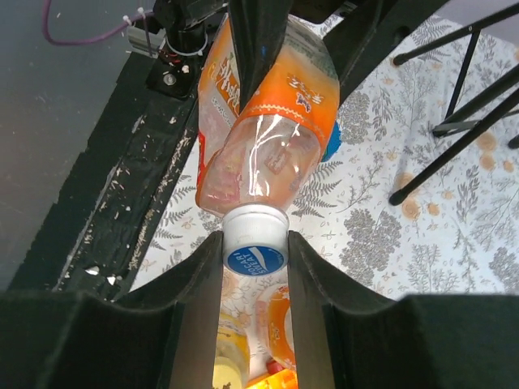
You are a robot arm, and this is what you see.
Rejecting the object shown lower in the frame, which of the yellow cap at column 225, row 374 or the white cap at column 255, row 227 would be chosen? the white cap
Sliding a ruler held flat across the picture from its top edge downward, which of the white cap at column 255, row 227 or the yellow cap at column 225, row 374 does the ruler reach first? the white cap
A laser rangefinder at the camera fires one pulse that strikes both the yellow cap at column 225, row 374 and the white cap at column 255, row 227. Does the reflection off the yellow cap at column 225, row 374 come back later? yes
